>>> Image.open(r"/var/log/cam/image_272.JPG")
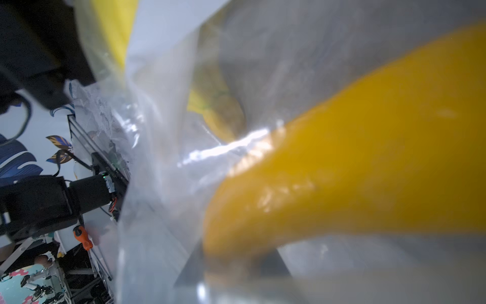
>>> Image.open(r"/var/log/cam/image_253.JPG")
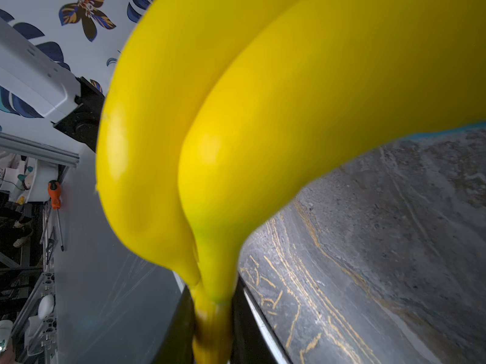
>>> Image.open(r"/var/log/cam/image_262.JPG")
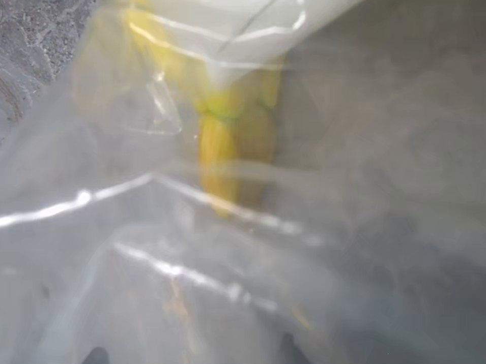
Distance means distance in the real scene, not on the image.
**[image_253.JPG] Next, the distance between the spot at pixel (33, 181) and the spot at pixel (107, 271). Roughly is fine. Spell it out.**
Forty-eight centimetres

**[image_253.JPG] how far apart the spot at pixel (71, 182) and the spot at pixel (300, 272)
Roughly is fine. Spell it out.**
Seventy centimetres

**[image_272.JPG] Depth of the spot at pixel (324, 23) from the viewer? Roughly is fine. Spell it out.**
Ten centimetres

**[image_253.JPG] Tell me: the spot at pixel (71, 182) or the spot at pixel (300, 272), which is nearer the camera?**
The spot at pixel (300, 272)

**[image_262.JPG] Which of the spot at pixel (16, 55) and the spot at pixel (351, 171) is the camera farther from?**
The spot at pixel (16, 55)

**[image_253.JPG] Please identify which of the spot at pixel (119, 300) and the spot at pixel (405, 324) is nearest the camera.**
The spot at pixel (405, 324)

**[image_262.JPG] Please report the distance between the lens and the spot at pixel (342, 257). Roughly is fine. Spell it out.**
Twelve centimetres

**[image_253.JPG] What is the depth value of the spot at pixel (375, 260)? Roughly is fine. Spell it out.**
Nineteen centimetres

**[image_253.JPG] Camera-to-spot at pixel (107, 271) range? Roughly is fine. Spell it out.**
Thirty-eight centimetres

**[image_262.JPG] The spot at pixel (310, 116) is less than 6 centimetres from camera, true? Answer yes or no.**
No

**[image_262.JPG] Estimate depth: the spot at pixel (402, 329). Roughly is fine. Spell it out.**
Eleven centimetres

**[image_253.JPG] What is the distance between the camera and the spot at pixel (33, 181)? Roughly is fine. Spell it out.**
Fifty-seven centimetres

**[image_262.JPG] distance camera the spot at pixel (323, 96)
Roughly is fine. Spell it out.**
Thirteen centimetres

